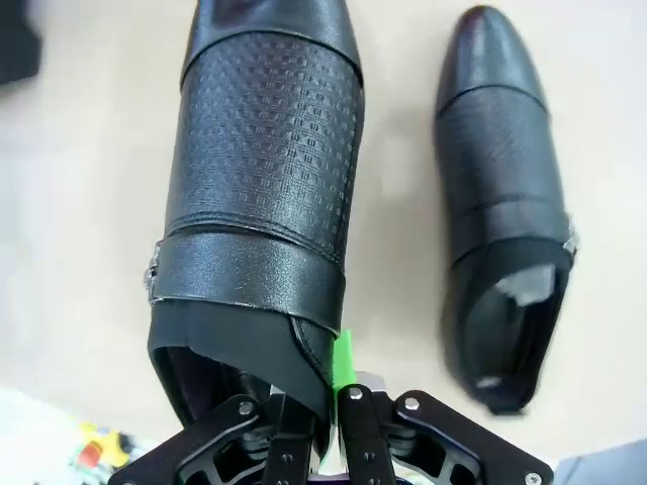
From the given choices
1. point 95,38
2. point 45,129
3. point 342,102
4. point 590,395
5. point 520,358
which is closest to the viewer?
point 342,102

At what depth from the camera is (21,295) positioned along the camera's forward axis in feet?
1.03

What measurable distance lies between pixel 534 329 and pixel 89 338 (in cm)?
39.4

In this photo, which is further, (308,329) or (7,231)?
(7,231)

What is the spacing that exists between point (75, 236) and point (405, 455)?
327 mm

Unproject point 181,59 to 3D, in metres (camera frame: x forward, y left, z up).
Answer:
(0.237, 0.107, 0.145)

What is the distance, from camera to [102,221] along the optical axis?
0.917 ft

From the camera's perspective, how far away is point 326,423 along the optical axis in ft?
0.33

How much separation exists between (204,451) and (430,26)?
0.27 metres

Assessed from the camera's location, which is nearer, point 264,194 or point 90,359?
point 264,194

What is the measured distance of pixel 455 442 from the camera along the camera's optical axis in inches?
3.26

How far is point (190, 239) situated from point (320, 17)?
0.09 meters

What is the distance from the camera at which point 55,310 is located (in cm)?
31.4

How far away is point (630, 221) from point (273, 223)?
31.7 centimetres

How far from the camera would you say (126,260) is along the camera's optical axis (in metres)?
0.29

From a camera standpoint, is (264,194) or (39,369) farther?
(39,369)

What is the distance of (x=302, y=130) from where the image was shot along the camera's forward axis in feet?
0.34

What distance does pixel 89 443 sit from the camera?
0.47 meters

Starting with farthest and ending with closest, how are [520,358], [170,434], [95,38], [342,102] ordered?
[170,434] > [95,38] > [520,358] > [342,102]

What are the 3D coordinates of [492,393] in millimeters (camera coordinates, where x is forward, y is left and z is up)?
(201, -106, -89)

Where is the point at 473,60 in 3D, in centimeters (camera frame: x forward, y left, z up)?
(19.0, -9.1, 11.6)

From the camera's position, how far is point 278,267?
0.10m

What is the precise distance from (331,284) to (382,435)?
0.147ft
